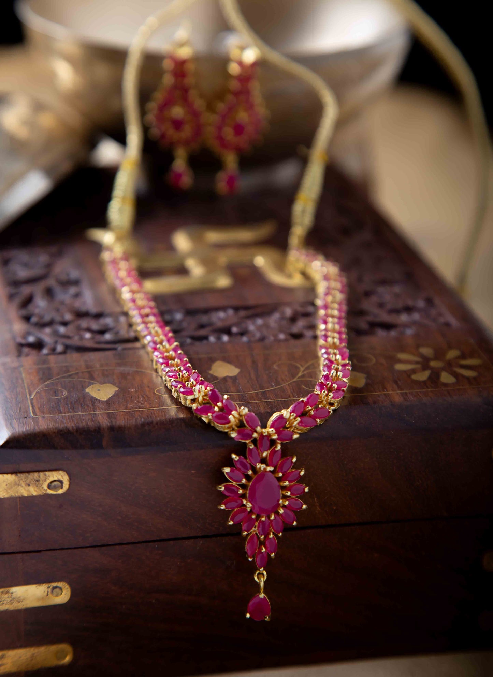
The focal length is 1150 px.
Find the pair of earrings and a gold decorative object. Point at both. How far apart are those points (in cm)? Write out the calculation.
Pair of earrings: pixel (201, 123), depth ≈ 39.0 cm
Gold decorative object: pixel (207, 257), depth ≈ 36.7 cm
Difference across the image ≈ 4.7 cm
Depth difference = 39.0 − 36.7 = 2.3 cm
Straight-line distance = √(difference across the image² + depth difference²) = √(4.7² + 2.3²) = 5.2 cm
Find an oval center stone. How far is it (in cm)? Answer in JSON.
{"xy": [264, 493], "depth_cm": 28.9}
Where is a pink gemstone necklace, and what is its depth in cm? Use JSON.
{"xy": [264, 458], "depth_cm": 29.1}
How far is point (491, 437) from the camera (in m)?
0.302
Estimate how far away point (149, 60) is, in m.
0.376
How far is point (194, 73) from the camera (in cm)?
37.8
